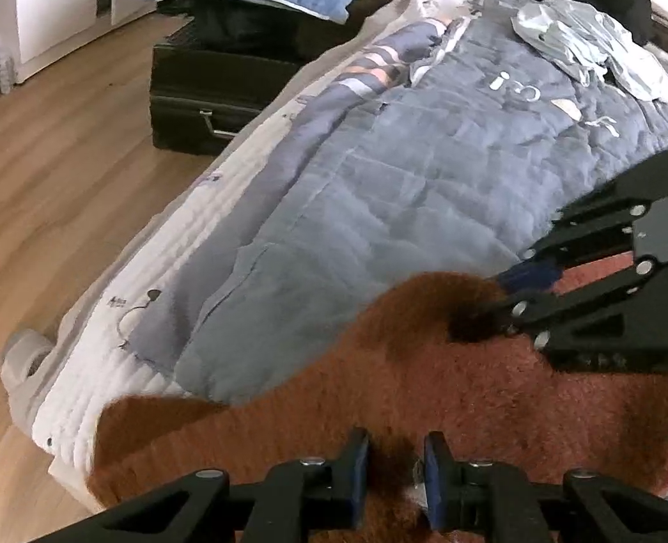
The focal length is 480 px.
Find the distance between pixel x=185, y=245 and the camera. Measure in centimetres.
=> 29.6 centimetres
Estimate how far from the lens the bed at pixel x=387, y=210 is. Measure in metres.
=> 0.321 metres
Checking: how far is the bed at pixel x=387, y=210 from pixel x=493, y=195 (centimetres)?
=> 10.1 centimetres
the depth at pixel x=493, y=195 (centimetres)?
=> 36.4 centimetres
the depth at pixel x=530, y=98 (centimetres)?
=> 55.0 centimetres
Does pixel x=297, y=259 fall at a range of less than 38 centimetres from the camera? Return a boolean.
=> true
